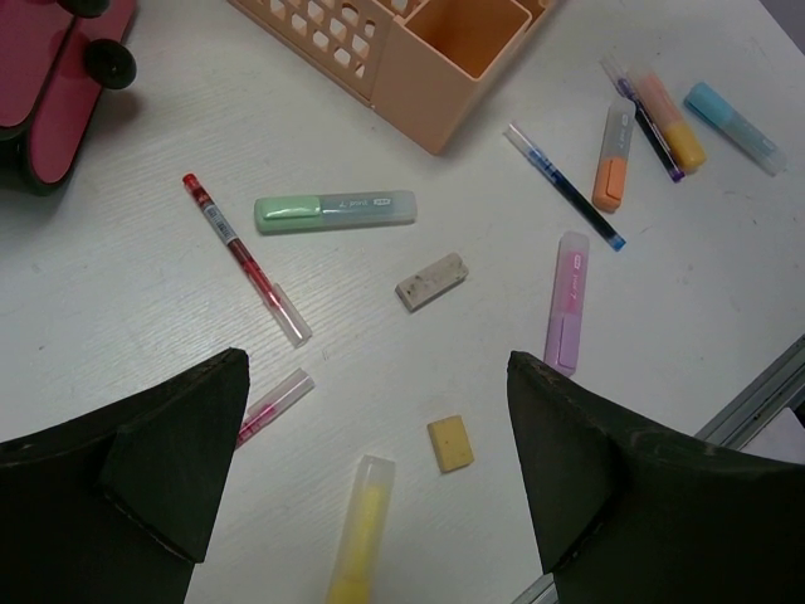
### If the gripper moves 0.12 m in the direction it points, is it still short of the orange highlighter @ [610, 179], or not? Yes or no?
Yes.

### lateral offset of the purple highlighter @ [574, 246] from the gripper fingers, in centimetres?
That's 14.9 cm to the right.

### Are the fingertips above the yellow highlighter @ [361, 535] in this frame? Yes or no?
Yes.

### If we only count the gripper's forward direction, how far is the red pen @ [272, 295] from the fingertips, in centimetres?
13.5 cm along the approach axis.

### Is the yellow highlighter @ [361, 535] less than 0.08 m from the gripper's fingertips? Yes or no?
No.

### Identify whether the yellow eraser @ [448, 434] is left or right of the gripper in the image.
The yellow eraser @ [448, 434]? right.

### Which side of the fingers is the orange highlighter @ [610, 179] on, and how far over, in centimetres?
Around 18.9 cm to the right.

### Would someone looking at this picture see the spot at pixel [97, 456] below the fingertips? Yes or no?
Yes.

